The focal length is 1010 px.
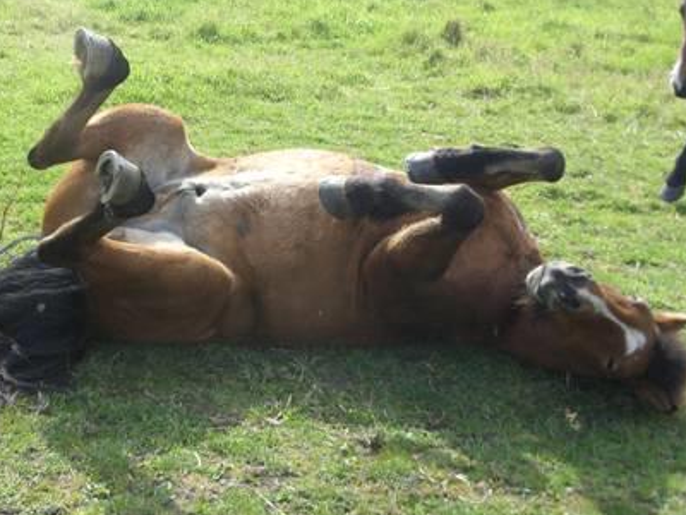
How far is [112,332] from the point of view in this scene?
4.47 meters

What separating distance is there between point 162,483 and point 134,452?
0.24m

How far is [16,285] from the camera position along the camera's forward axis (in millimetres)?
4490

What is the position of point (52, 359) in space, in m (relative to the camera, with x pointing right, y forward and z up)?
(-1.25, 4.32, -0.44)

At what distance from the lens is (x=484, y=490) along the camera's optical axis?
3.75 m

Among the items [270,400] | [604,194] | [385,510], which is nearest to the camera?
[385,510]

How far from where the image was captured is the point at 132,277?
413 cm

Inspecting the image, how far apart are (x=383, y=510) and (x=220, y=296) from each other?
123cm

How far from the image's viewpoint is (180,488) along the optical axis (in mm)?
3592

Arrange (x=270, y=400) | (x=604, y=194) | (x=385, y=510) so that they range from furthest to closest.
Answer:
(x=604, y=194) → (x=270, y=400) → (x=385, y=510)

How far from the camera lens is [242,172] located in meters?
4.65

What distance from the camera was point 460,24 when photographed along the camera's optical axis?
12.9m

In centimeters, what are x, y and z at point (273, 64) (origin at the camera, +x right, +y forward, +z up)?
(-75, 1072, 207)

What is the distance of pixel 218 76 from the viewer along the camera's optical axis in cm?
974

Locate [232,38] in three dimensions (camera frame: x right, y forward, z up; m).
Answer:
(-1.33, 12.00, 2.64)

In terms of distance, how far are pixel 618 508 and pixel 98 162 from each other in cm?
250

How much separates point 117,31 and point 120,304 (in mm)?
8576

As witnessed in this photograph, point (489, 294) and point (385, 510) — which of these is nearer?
point (385, 510)

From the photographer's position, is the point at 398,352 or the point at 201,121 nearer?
the point at 398,352

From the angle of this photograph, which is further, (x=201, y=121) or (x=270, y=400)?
(x=201, y=121)

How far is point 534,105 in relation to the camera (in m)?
9.86

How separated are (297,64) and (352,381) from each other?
695 centimetres

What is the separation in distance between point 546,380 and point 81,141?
2.41 meters
